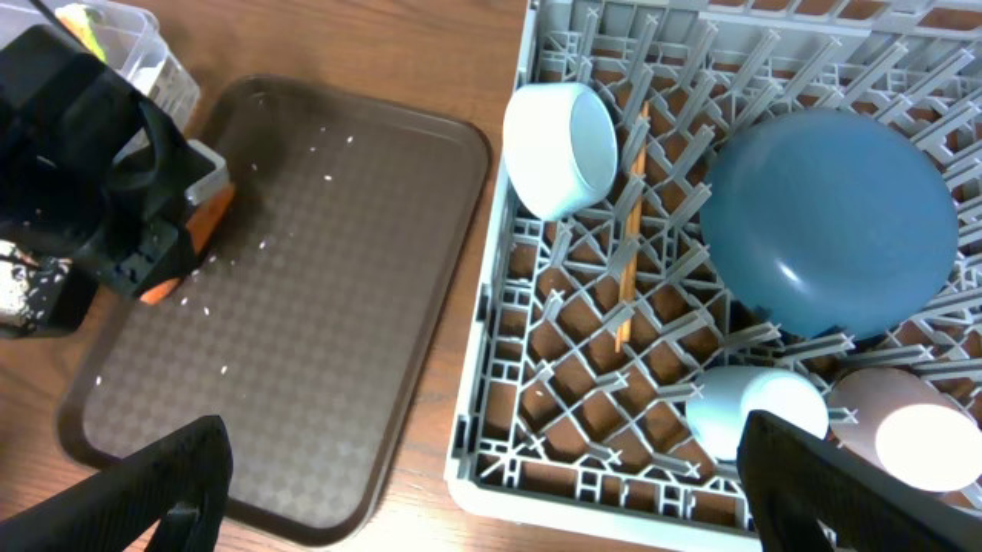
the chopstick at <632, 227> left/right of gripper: right
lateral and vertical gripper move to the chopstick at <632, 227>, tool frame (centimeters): right 13 and down 8
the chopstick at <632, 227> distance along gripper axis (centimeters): 36
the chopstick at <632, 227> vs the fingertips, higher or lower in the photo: higher
